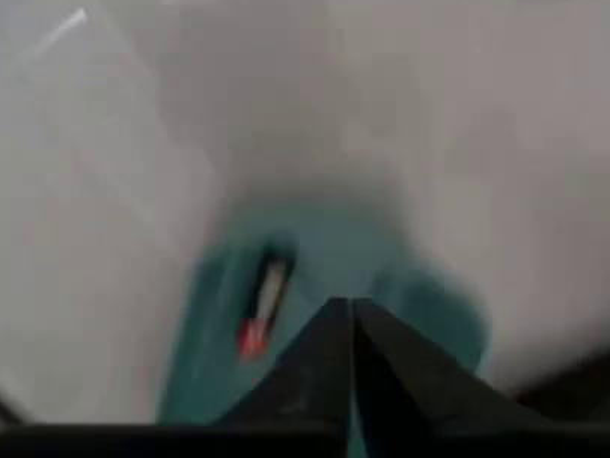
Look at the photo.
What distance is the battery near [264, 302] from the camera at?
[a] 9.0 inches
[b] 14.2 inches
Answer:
[a] 9.0 inches
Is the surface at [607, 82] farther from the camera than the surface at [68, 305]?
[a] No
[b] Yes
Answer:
[a] No
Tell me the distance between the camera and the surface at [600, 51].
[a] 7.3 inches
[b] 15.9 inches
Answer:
[a] 7.3 inches
